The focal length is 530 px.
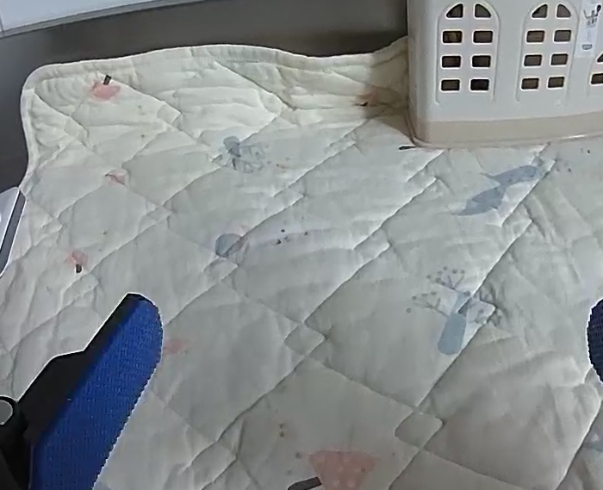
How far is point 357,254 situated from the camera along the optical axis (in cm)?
31.8

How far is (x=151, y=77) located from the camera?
42.1 centimetres

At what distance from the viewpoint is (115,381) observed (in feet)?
0.321

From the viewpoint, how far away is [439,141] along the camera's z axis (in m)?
0.398

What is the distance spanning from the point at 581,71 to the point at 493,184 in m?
0.117

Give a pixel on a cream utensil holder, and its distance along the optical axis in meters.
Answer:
(520, 52), 0.339 meters

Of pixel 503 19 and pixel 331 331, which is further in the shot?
pixel 503 19

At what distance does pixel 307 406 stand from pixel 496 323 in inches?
4.22

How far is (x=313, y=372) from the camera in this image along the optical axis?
260mm

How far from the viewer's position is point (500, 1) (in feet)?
1.031

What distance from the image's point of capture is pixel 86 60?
0.410 m

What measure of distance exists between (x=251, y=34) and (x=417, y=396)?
312mm

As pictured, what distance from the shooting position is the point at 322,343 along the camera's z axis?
0.272 metres

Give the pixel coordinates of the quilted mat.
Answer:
[369,281]

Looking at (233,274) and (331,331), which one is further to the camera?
(233,274)

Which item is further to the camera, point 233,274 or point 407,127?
point 407,127

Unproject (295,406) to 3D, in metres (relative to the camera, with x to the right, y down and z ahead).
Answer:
(-0.005, 0.077, 0.246)

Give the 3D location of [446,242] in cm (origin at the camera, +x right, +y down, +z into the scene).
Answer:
(8.8, 0.0, 31.6)

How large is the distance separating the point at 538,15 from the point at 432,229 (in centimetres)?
17.0
